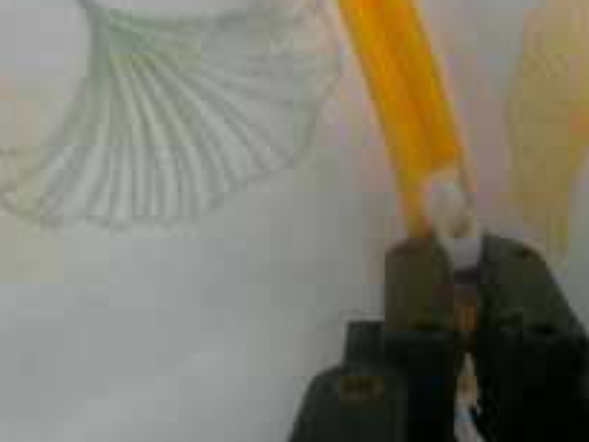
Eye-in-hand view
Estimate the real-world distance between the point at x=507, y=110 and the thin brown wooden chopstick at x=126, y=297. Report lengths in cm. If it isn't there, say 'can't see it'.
can't see it
